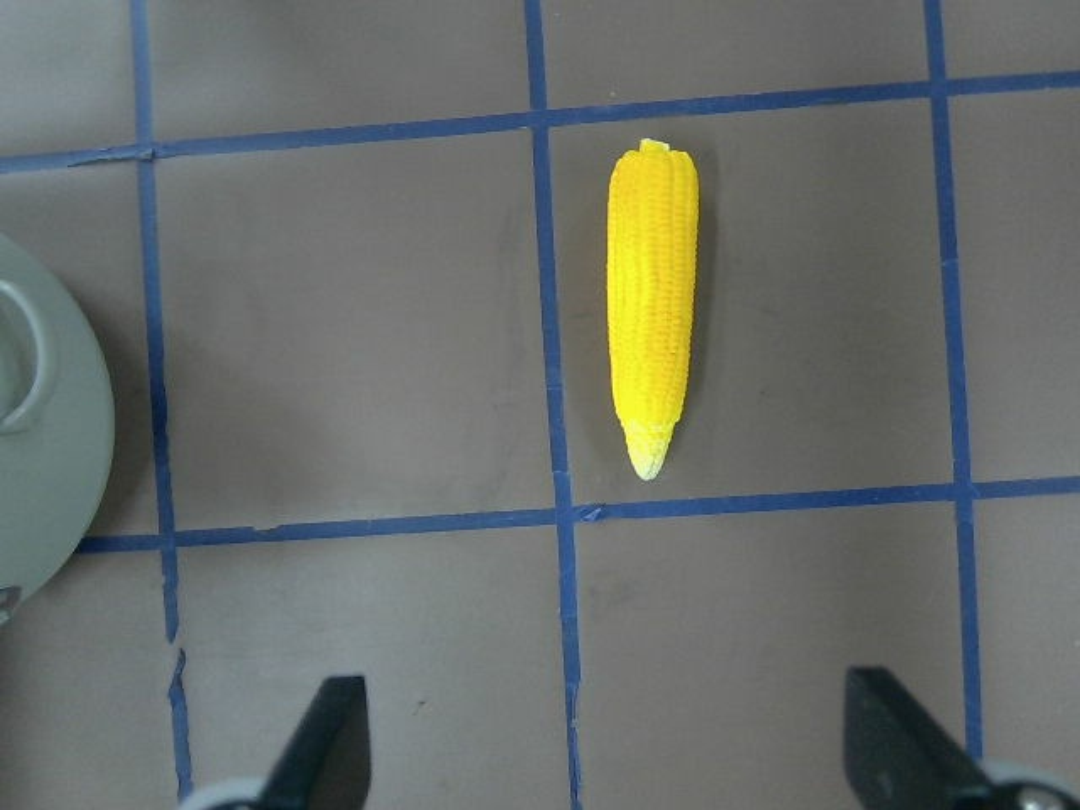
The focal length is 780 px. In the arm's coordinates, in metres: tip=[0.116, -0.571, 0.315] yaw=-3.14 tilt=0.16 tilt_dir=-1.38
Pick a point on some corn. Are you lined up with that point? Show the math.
Corn: at (653, 178)
Where the gripper would land: (585, 530)
Gap right in the picture ≈ 0.040 m
Gap up in the picture ≈ 0.192 m
Picture right, in the arm's axes = (cos(yaw), sin(yaw)) = (cos(-3.14), sin(-3.14)) = (-1.000, -0.002)
Picture up, in the arm's axes = (-sin(yaw), cos(yaw)) = (0.002, -1.000)
Move = gap right × picture right + gap up × picture up = 0.040 × (-1.000, -0.002) + 0.192 × (0.002, -1.000) = (-0.040, -0.192) m
New position = tip + move = (0.116, -0.571) + (-0.040, -0.192) = (0.076, -0.763) m
Length of the move = √((-0.040)² + (-0.192)²) = 0.196 m
Lined up (within 0.02 m)? 0.196 ≥ 0.02, so no
